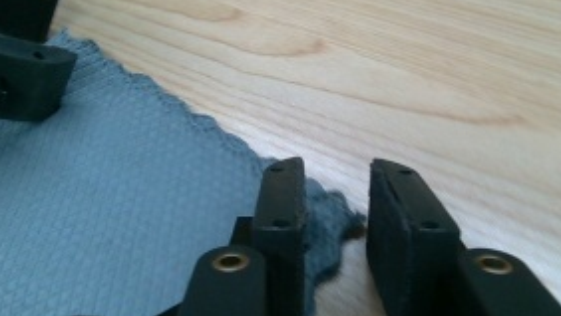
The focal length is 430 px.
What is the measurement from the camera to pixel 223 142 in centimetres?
11.7

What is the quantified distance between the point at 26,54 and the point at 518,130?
13.8 cm

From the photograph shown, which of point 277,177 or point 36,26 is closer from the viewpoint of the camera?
point 277,177

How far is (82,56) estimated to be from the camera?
14.6 cm

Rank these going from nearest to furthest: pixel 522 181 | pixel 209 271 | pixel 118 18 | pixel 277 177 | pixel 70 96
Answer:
pixel 209 271, pixel 277 177, pixel 522 181, pixel 70 96, pixel 118 18

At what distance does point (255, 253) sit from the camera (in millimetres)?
71

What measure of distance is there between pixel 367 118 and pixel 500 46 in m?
0.051

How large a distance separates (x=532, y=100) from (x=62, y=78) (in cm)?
13.5

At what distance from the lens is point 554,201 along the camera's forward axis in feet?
0.356

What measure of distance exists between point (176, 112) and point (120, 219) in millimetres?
35

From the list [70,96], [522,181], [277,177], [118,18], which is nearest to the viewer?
[277,177]

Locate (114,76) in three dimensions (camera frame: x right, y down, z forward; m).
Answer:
(-0.052, -0.025, 0.139)

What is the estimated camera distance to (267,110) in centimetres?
13.3

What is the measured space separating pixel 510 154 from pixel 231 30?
0.097m

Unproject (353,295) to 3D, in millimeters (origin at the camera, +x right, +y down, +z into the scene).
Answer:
(18, 33, 102)

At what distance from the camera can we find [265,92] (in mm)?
137

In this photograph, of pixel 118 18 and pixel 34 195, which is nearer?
pixel 34 195

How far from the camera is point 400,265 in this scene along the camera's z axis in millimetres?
72

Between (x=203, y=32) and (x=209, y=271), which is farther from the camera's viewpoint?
(x=203, y=32)

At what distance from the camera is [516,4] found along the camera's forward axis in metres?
0.144

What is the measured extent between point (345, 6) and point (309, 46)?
0.022 m

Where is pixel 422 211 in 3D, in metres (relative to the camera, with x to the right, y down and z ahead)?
(0.025, 0.009, 0.073)

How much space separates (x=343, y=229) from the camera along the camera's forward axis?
3.95 inches
